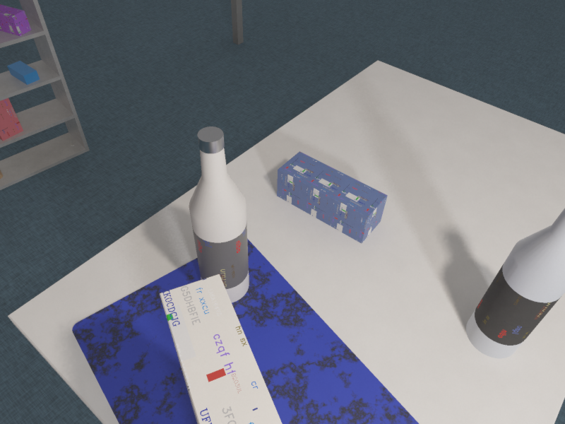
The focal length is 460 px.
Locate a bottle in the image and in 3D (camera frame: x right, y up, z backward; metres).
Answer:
(219,218), at (-0.080, -0.009, -0.590)

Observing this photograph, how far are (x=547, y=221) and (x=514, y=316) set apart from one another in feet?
1.171

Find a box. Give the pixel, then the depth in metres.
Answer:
(330, 196), 0.804 metres

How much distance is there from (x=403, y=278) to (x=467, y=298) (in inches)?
4.15

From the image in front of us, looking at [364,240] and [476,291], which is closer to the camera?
[476,291]

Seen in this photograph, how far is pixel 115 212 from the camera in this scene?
6.281ft

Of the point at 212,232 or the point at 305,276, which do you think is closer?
the point at 212,232

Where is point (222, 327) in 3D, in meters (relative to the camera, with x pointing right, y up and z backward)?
(-0.049, -0.093, -0.372)

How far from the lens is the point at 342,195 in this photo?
0.807 m

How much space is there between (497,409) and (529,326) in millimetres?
123

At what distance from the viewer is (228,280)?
685 millimetres

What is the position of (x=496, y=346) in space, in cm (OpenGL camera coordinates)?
(30.5, -19.2, -65.9)

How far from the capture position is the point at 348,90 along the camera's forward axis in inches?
46.24

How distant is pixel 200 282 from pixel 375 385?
36.3 centimetres

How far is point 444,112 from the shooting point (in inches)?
43.97

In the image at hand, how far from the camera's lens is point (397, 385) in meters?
0.646

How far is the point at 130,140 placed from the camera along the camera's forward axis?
7.362ft

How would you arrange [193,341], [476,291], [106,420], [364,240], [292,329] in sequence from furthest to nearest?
[364,240] > [476,291] > [292,329] > [106,420] > [193,341]

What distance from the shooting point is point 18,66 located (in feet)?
6.106
